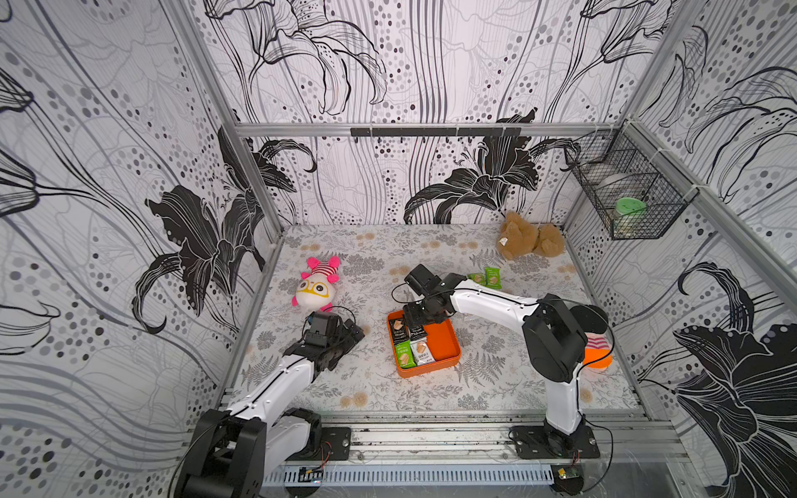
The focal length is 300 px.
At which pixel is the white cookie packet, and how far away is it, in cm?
(423, 355), 87.0 cm
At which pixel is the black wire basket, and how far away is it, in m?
(636, 196), 0.831 m
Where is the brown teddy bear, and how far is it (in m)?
(519, 238), 1.069 m
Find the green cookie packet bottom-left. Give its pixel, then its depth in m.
(405, 355), 0.868 m
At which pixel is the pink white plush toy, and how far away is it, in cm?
(316, 289), 96.1 cm
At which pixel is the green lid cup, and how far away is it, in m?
(628, 213), 0.730 m
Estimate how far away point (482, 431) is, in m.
0.774
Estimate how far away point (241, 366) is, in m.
0.892
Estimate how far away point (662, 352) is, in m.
0.810
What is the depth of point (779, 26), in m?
0.559
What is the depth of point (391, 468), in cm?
72.1
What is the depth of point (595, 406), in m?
0.807
